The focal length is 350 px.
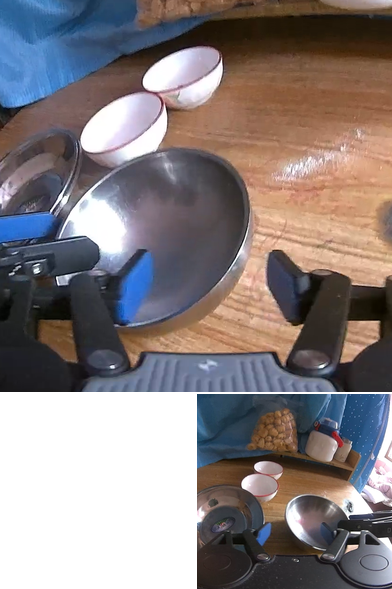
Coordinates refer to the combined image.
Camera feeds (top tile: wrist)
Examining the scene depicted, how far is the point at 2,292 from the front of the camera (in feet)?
0.256

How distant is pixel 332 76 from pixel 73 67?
41.3cm

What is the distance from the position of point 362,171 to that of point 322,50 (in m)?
0.192

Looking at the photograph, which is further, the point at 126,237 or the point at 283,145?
the point at 283,145

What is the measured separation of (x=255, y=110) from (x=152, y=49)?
26.6 cm

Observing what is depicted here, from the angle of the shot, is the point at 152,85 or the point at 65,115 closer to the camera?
the point at 152,85

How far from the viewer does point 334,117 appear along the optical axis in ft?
0.894

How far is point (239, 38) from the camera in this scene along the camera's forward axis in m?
0.431

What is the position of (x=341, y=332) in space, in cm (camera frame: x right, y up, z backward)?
(2.9, -2.8, -6.3)

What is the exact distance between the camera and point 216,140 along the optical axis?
30.6cm

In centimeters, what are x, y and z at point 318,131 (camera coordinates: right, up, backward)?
(10.0, 5.2, -26.8)

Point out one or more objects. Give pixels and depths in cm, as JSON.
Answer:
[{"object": "table", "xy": [369, 127], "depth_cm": 25.1}, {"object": "steel bowl", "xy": [166, 217], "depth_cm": 17.5}]

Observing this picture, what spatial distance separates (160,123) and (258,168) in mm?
94

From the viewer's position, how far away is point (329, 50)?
343 millimetres

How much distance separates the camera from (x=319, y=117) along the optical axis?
10.94 inches

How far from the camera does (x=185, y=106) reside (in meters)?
0.342

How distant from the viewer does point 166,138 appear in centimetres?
33.2

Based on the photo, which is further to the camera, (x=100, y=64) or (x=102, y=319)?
(x=100, y=64)
